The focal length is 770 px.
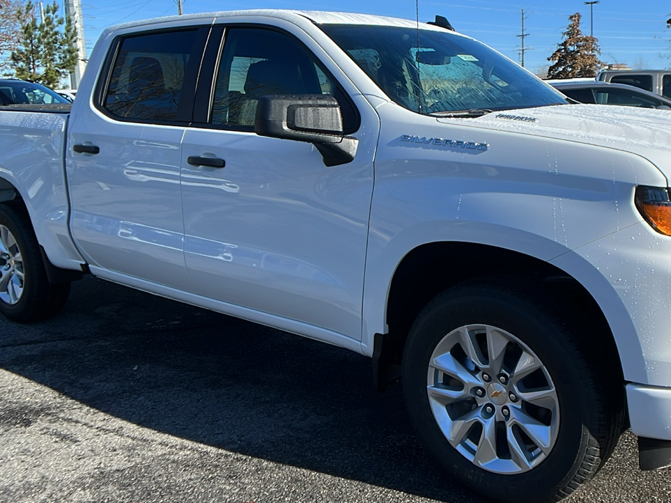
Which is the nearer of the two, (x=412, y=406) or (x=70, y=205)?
(x=412, y=406)

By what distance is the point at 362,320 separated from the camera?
3.24 meters

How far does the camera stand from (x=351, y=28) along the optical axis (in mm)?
3685

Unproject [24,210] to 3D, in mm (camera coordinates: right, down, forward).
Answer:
(-2065, -277, 5327)

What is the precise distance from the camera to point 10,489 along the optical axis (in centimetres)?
326

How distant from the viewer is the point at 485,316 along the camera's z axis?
275cm

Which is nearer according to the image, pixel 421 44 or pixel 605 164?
pixel 605 164

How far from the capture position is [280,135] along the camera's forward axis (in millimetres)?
3105

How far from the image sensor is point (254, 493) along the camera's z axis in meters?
3.11

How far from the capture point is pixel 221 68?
3.95 m

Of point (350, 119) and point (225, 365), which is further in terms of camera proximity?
point (225, 365)

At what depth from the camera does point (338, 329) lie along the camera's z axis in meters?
3.39

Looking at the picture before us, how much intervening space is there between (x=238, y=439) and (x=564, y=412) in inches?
63.1

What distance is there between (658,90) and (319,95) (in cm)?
1175

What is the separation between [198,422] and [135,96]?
187 centimetres

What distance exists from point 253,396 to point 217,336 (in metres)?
1.07

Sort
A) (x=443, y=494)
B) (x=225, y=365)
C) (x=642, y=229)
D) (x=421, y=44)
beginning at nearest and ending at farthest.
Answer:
(x=642, y=229) < (x=443, y=494) < (x=421, y=44) < (x=225, y=365)

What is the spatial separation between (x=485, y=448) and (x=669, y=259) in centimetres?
102

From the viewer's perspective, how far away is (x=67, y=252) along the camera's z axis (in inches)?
192

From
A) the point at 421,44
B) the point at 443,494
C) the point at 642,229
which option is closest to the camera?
the point at 642,229

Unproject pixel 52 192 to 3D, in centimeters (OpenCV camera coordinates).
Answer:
(-171, -36, 483)

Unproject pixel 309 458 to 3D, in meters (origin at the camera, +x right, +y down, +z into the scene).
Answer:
(-0.11, 0.89, 3.36)

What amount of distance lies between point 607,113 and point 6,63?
39189 millimetres
